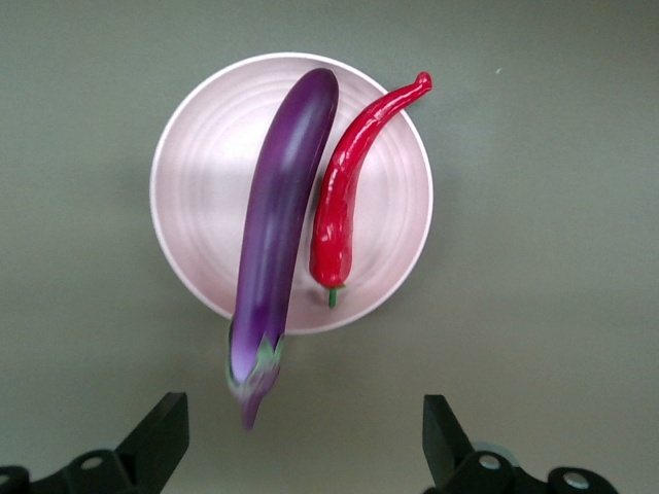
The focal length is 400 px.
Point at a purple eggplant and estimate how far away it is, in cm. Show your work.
Location: (299, 133)
Endpoints: (238, 400), (310, 71)
Apparent span = √((310 - 238)² + (400 - 71)²) = 337 px
True span ≈ 22.7 cm
Distance = focal length × true span / apparent span = 400 × 22.7 / 337 = 26.9 cm
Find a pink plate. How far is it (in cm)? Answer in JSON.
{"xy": [211, 139], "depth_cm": 27.9}
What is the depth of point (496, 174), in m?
0.308
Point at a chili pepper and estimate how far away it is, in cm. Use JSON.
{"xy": [331, 262], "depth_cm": 29.5}
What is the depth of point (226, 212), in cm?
29.4
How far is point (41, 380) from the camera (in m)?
0.325
